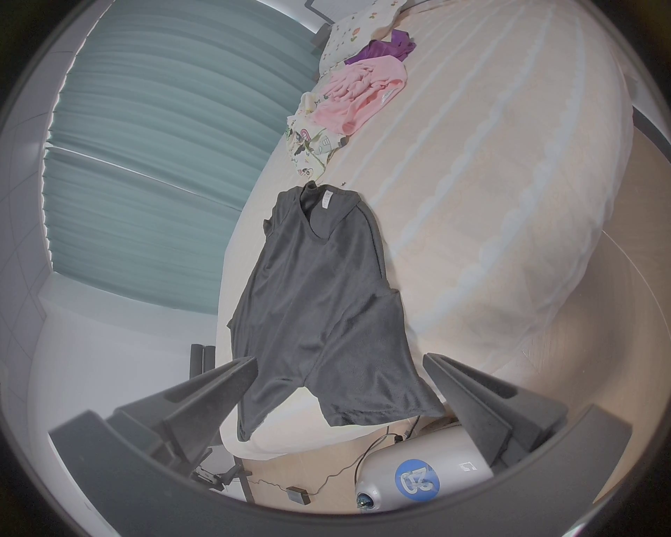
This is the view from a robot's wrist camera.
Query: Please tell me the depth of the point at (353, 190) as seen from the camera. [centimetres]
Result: 26.9 cm
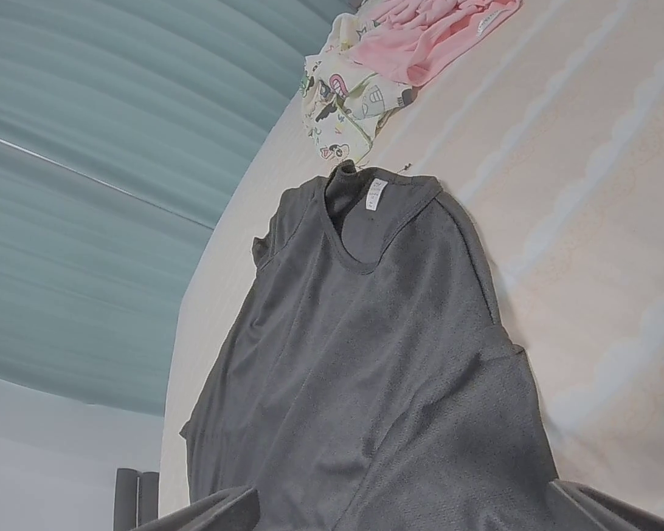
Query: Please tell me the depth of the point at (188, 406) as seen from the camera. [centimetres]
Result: 63.9 cm
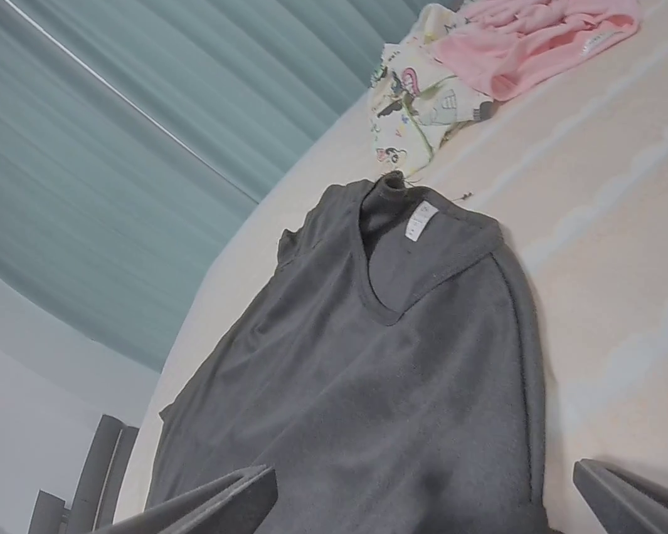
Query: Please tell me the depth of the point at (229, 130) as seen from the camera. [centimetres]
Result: 159.5 cm
